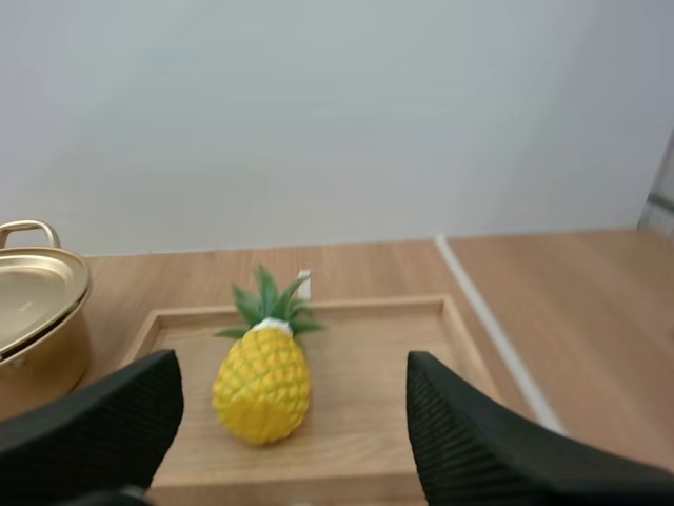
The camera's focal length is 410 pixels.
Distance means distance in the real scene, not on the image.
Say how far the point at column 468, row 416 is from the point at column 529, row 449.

Around 1.4cm.

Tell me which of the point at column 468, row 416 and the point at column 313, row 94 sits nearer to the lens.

The point at column 468, row 416.

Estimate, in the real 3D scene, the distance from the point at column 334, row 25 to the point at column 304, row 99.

Around 7.2cm.

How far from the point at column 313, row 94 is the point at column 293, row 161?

Around 7.3cm.

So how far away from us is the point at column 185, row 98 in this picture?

Around 40.2cm.

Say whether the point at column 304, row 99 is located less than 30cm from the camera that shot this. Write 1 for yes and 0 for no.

0

